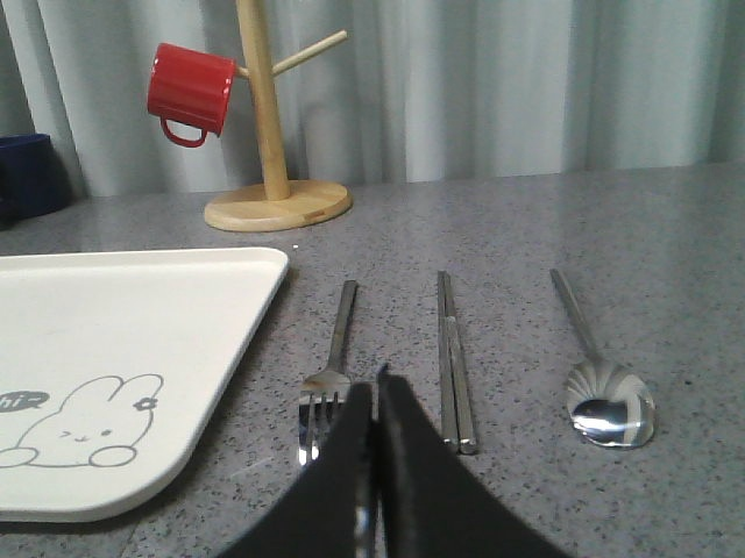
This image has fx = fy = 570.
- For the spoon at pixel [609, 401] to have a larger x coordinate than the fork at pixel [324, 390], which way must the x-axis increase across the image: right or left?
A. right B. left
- A
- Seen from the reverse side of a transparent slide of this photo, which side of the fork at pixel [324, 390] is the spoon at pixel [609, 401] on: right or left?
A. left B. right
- A
